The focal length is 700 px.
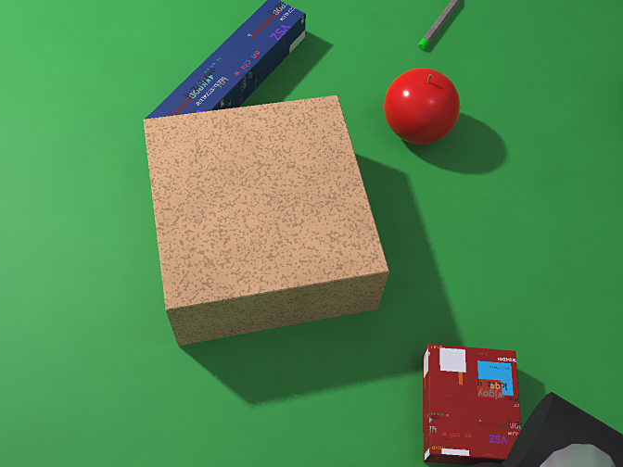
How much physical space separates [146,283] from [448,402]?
0.902ft

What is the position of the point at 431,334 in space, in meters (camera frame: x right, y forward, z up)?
(0.104, 0.599, -0.088)

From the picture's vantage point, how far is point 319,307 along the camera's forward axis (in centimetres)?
57.7

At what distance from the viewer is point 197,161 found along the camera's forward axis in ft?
1.929

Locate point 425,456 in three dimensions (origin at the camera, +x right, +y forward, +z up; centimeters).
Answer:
(8.8, 53.6, -17.2)

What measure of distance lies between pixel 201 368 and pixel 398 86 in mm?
315

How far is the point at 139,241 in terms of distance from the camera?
0.633 meters

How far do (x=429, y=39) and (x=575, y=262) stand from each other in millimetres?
295

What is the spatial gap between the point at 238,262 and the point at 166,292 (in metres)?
0.059

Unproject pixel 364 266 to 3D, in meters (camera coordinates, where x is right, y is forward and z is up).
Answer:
(0.042, 0.545, -0.026)

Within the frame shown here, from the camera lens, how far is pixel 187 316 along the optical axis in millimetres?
538

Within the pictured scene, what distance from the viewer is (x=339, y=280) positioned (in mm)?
539

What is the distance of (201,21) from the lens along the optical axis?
30.37 inches

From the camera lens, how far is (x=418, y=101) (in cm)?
64.7

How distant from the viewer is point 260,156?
59.4 centimetres

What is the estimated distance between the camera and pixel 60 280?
2.004ft

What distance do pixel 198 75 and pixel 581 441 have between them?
49.6 centimetres
